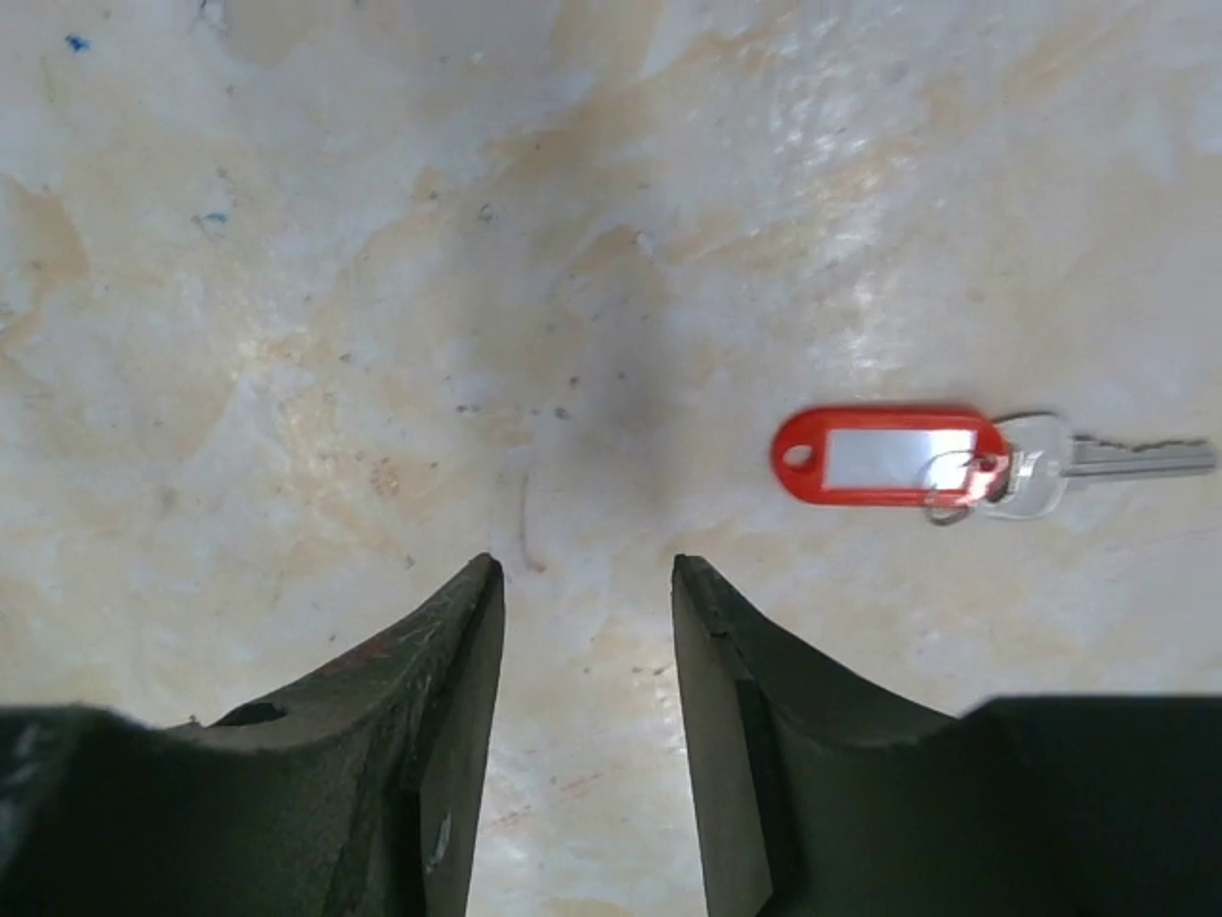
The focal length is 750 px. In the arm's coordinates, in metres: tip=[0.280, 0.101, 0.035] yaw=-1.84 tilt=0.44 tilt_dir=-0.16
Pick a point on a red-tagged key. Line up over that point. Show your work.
Red-tagged key: at (927, 457)
Where the gripper would land: (598, 508)
Gap right in the image ≈ 0.071 m
Gap up in the image ≈ 0.016 m
Image right, in the arm's axes = (cos(yaw), sin(yaw)) = (cos(-1.84), sin(-1.84)) = (-0.266, -0.964)
Image up, in the arm's axes = (-sin(yaw), cos(yaw)) = (0.964, -0.266)
Move = gap right × image right + gap up × image up = 0.071 × (-0.266, -0.964) + 0.016 × (0.964, -0.266) = (-0.003, -0.073) m
Target = tip + move = (0.280, 0.101) + (-0.003, -0.073) = (0.277, 0.028) m
Length of the move = √((-0.003)² + (-0.073)²) = 0.073 m
Already lined up (within 0.02 m)? 0.073 ≥ 0.02, so no
